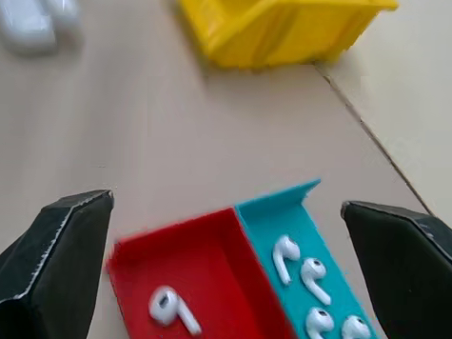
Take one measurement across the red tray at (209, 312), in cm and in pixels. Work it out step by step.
True span ≈ 8.1 cm
Endpoints: (131, 338), (273, 292)
Span in the image = √((273 − 131)² + (338 − 292)²) = 149 px
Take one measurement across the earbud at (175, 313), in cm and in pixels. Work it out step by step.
True span ≈ 1.6 cm
Endpoints: (163, 325), (185, 304)
Span in the image = √((185 − 163)² + (325 − 304)²) = 30 px
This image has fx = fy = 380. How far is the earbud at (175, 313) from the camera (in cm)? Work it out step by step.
Depth = focal length × true span / span in the image = 380 × 1.6 / 30 = 20.3 cm
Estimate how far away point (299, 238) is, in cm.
26.0
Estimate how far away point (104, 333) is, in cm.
19.3
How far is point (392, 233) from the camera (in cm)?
8.0
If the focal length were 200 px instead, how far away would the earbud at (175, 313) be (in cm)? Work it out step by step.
Depth = focal length × true span / span in the image = 200 × 1.6 / 30 = 10.7 cm
